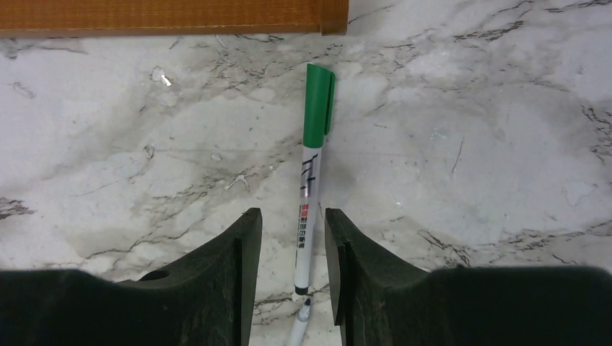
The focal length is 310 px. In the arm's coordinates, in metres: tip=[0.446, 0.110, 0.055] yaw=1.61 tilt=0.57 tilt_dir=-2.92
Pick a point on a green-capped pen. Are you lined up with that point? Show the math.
Green-capped pen: at (315, 144)
Where the gripper would land: (301, 192)
Gap right in the image: about 0.008 m
Gap up in the image: about 0.028 m
Image right, in the arm's axes = (cos(yaw), sin(yaw)) = (cos(1.61), sin(1.61)) = (-0.039, 0.999)
Image up, in the arm's axes = (-sin(yaw), cos(yaw)) = (-0.999, -0.039)
Move = gap right * image right + gap up * image up = 0.008 * (-0.039, 0.999) + 0.028 * (-0.999, -0.039) = (-0.028, 0.007) m
New position = tip + move = (0.446, 0.110) + (-0.028, 0.007) = (0.418, 0.117) m
Distance to move = sqrt((-0.028)^2 + 0.007^2) = 0.029 m
Lined up (within 0.02 m)? 0.029 >= 0.02, so no
